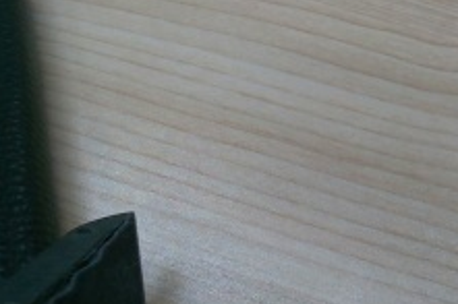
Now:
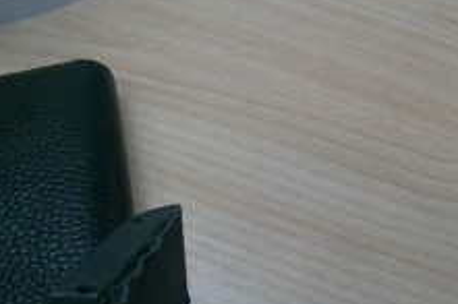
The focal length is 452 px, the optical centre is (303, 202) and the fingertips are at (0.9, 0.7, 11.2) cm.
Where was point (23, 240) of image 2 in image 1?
out of view
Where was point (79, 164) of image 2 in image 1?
out of view
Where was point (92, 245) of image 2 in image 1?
out of view
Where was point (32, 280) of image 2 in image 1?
out of view
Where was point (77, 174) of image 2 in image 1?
out of view
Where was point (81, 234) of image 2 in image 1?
out of view
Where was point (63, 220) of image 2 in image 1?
out of view
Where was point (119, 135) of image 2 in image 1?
[27, 42]
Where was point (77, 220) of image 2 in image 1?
out of view
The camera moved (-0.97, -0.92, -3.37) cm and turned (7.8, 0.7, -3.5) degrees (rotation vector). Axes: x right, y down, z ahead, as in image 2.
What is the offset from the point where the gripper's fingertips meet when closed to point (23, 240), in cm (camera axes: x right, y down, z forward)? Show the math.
In image 1: out of view, so can't triangulate
Estimated depth ~ 12.7 cm
Right of the camera = (x - centre x) * depth / focal length = (23 - 303) * 12.7 / 452 = -7.9 cm
Down from the camera = (y - centre y) * depth / focal length = (240 - 202) * 12.7 / 452 = 1.1 cm
Offset = (right, down, depth) - fingertips = (-7.9, 1.1, 12.7) - (0.9, 0.7, 11.2) = (-8.8, 0.4, 1.5) cm
Would the fingertips close on that exact spot? no
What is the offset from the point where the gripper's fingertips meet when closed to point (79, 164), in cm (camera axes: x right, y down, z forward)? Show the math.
In image 1: out of view, so can't triangulate
Estimated depth ~ 14.3 cm
Right of the camera = (x - centre x) * depth / focal length = (79 - 303) * 14.3 / 452 = -7.1 cm
Down from the camera = (y - centre y) * depth / focal length = (164 - 202) * 14.3 / 452 = -1.2 cm
Offset = (right, down, depth) - fingertips = (-7.1, -1.2, 14.3) - (0.9, 0.7, 11.2) = (-8.0, -1.9, 3.1) cm
Would the fingertips close on that exact spot? no
